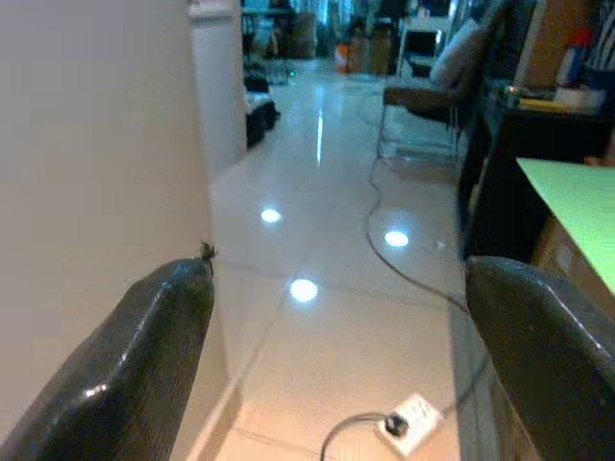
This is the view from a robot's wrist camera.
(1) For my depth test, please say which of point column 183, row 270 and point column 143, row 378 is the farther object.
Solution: point column 183, row 270
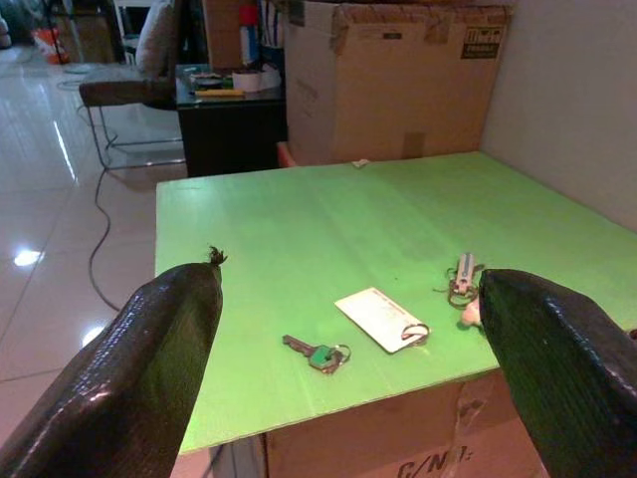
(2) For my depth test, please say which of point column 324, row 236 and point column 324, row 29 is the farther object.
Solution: point column 324, row 29
